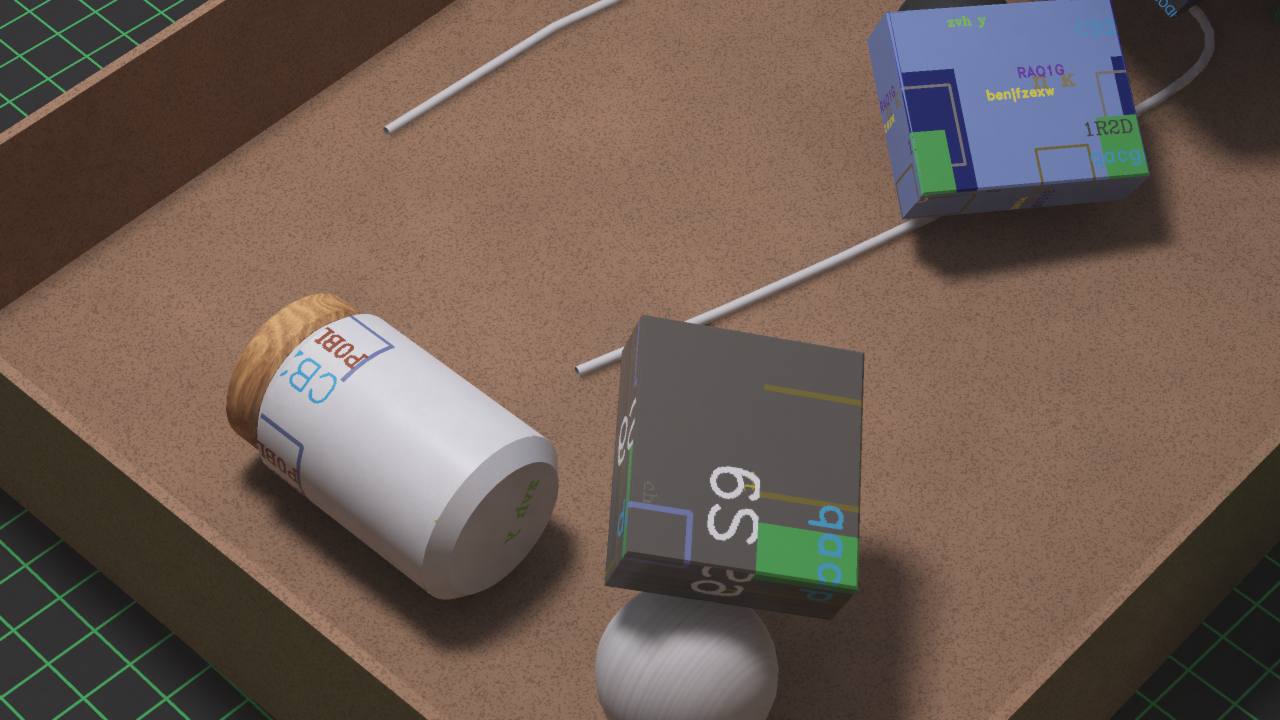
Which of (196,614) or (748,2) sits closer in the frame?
(196,614)

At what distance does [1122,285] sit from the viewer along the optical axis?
0.98 metres

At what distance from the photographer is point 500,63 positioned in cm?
104.7

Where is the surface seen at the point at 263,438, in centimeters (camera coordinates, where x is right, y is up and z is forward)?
(-12.3, -2.6, 87.4)

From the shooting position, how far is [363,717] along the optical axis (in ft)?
2.61

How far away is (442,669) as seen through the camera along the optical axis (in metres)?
0.86

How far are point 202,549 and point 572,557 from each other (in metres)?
0.14

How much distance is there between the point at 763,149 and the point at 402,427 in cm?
23.6

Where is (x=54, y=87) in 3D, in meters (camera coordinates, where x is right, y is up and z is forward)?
(-0.229, 0.106, 1.042)

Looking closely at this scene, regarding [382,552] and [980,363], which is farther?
[980,363]

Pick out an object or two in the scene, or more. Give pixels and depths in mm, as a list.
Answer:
- jar (393, 445): 846 mm
- ball (685, 661): 799 mm

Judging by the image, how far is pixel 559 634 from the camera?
0.87 metres

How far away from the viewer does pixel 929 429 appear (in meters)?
0.93

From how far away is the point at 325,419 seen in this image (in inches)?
33.75

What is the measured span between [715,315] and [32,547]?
0.828ft

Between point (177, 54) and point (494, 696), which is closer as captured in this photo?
point (494, 696)

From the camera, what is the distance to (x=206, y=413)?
930 mm

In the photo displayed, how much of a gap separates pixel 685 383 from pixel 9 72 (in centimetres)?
37.2
